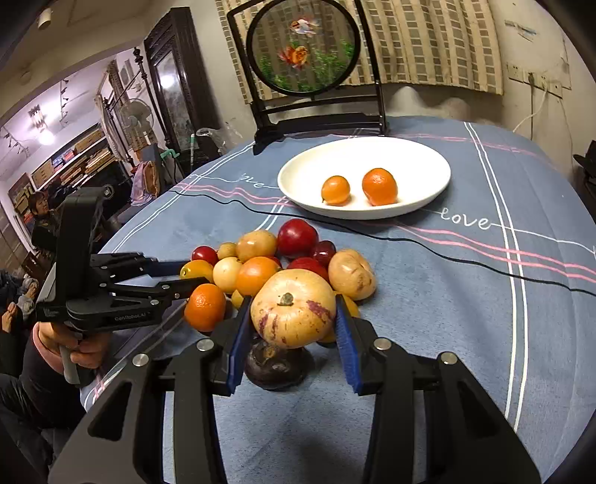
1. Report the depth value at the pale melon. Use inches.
4 inches
